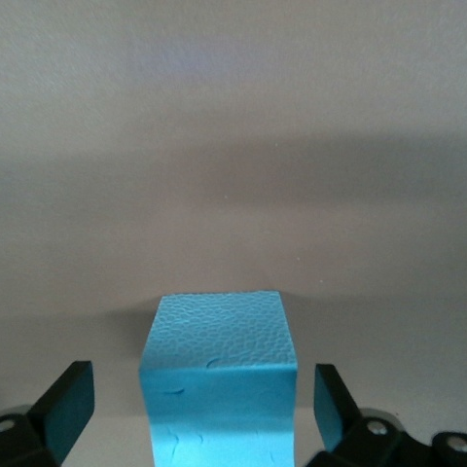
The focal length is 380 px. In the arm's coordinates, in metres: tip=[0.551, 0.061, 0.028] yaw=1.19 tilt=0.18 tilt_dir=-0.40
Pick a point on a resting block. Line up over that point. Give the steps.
Resting block: pixel (217, 370)
Going straight down, the gripper lands at: (207, 372)
Gap right in the image ≈ 0.005 m
Gap up in the image ≈ 0.017 m
Image right, in the arm's axes = (cos(yaw), sin(yaw)) = (cos(1.19), sin(1.19)) = (0.372, 0.928)
Image up, in the arm's axes = (-sin(yaw), cos(yaw)) = (-0.928, 0.372)
Move = gap right × image right + gap up × image up = 0.005 × (0.372, 0.928) + 0.017 × (-0.928, 0.372) = (-0.014, 0.011) m
New position = tip + move = (0.551, 0.061) + (-0.014, 0.011) = (0.537, 0.072) m
Length of the move = √((-0.014)² + 0.011²) = 0.018 m
Already lined up (within 0.02 m)? 0.018 < 0.02, so yes
